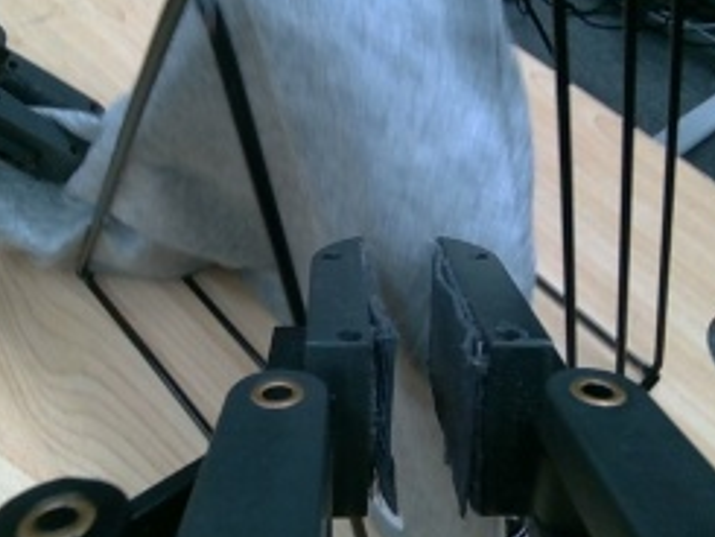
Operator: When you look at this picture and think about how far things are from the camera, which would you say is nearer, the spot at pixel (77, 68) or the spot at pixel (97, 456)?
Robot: the spot at pixel (97, 456)
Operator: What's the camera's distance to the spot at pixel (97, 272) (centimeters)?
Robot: 26.5 centimeters
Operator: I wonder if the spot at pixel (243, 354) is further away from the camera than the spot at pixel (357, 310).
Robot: yes
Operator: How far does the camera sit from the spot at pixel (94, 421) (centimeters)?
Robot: 23.3 centimeters
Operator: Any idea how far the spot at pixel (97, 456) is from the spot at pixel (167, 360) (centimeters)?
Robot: 4.3 centimeters
